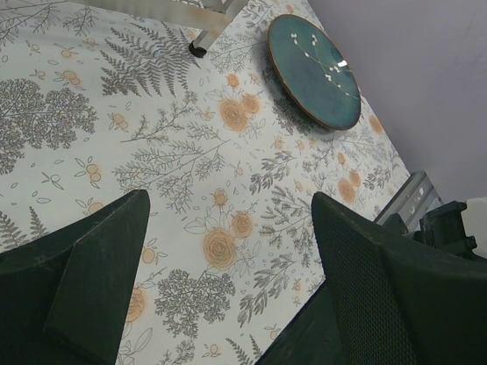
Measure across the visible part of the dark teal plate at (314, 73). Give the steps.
Actual size ≈ 21.2 cm
Opposite edges: (280, 16), (347, 128)
Apparent size = √((347 − 280)² + (128 − 16)²) = 131 px
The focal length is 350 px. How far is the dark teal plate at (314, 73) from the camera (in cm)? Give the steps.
Depth = focal length × actual size / apparent size = 350 × 21.2 / 131 = 56.6 cm
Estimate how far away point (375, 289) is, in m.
0.082
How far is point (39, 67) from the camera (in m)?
0.310
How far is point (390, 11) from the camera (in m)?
0.646
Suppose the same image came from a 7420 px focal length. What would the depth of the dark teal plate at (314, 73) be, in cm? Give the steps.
Depth = focal length × actual size / apparent size = 7420 × 21.2 / 131 = 1200.8 cm
